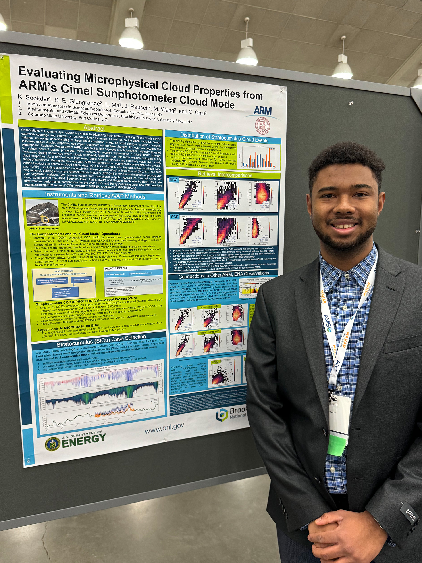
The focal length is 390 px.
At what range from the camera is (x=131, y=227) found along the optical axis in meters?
1.35

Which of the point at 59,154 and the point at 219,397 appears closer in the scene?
the point at 59,154

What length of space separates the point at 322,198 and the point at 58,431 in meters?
1.18

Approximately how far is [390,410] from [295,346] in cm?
32

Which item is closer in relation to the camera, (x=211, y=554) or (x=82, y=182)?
(x=82, y=182)

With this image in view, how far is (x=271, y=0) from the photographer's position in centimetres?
597

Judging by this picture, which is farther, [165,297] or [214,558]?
[214,558]

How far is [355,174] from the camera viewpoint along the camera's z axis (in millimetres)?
1143

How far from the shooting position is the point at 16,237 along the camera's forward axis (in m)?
1.24

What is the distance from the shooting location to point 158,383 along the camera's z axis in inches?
57.0

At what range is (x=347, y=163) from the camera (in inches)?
45.3

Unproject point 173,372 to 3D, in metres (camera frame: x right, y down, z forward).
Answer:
(-0.14, 0.35, 1.46)

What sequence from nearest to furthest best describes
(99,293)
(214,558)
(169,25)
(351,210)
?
(351,210) → (99,293) → (214,558) → (169,25)

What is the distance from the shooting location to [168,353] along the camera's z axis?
1.45 metres

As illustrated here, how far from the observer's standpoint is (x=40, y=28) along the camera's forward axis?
613 cm

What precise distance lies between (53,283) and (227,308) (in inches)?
25.0

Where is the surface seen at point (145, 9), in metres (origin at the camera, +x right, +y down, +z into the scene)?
(-0.99, -4.12, 5.92)

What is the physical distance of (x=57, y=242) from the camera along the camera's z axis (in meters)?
1.28

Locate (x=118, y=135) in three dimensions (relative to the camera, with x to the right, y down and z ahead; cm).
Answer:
(-31, -49, 131)

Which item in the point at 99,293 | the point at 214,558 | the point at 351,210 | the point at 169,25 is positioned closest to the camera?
the point at 351,210

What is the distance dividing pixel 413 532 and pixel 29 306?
1347 mm

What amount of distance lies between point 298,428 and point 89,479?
79 centimetres

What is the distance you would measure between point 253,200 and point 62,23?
631cm
